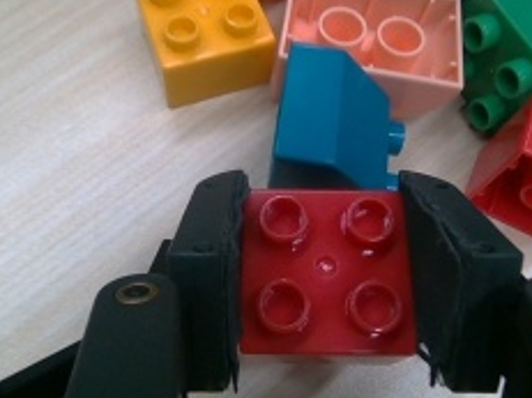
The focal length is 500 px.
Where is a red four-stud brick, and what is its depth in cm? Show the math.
Position in the image: (325, 277)
Opposite edges: (328, 189), (328, 355)
Size in pixels = 355 - 189 = 166 px
Actual size ~ 2.8 cm
Depth = focal length * actual size / size in pixels = 500 * 2.8 / 166 = 8.4 cm
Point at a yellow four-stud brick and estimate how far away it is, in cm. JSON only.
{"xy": [206, 26], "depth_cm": 13.4}
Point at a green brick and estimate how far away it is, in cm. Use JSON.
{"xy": [526, 35], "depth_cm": 12.7}
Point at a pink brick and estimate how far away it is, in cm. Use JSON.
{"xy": [378, 40], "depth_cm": 13.2}
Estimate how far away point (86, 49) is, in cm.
15.2
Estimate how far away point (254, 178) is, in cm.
13.8
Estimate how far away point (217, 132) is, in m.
0.143
